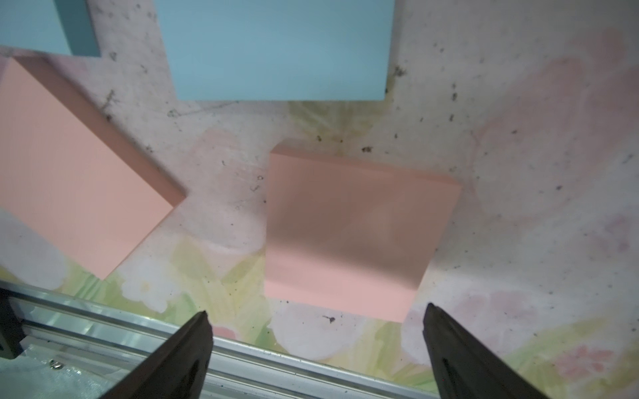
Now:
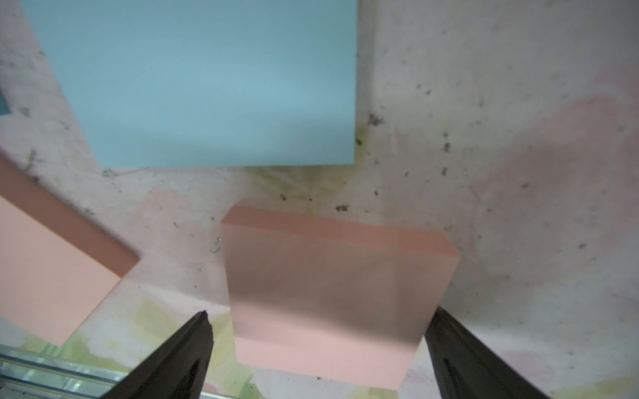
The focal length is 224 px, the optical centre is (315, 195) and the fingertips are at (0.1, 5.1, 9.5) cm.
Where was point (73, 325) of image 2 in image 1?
[115, 262]
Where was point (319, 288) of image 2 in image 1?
[344, 218]
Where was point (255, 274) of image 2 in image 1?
[291, 204]
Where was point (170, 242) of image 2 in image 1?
[216, 180]
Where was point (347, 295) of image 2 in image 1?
[367, 226]
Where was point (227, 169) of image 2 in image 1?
[275, 110]
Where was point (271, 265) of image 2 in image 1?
[306, 195]
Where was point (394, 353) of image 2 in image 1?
[399, 290]
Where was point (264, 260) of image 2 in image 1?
[301, 190]
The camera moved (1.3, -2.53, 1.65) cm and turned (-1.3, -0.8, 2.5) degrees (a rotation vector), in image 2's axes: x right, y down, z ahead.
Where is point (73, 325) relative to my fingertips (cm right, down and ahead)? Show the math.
In image 1: (115, 262)
Lens distortion: small
With the camera's turn undone = (115, 262) rotated by (1.3, 0.8, -2.5) degrees = (125, 264)
Disparity in y = 264 - 325 = -61 px
Pixels from centre = 264 - 195 = 69 px
Depth = (focal length × move down - pixels from centre × move ahead) / disparity = (224 × (-2.53) - 69 × 1.65) / (-61) = (-566.72 - 113.85) / (-61) = -680.57 / (-61) = 11.2 cm
Right of the camera ≈ -12.1 cm
Down from the camera ≈ 6.1 cm
From the fingertips = (right, down, depth) - fingertips = (-12.1, 6.1, 11.2) - (0.1, 5.1, 9.5) = (-12.2, 1.0, 1.7) cm
Would the fingertips close on that exact spot? no
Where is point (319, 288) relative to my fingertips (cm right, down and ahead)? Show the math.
In image 1: (344, 218)
Lens distortion: small
With the camera's turn undone = (344, 218) rotated by (1.3, 0.8, -2.5) degrees = (348, 212)
Disparity in y = 212 - 288 = -76 px
Pixels from centre = 212 - 195 = 17 px
Depth = (focal length × move down - pixels from centre × move ahead) / disparity = (224 × (-2.53) - 17 × 1.65) / (-76) = (-566.72 - 28.05) / (-76) = -594.77 / (-76) = 7.8 cm
Right of the camera ≈ 0.1 cm
Down from the camera ≈ 3.0 cm
From the fingertips = (right, down, depth) - fingertips = (0.1, 3.0, 7.8) - (0.1, 5.1, 9.5) = (0.0, -2.1, -1.7) cm
Would the fingertips close on that exact spot? no
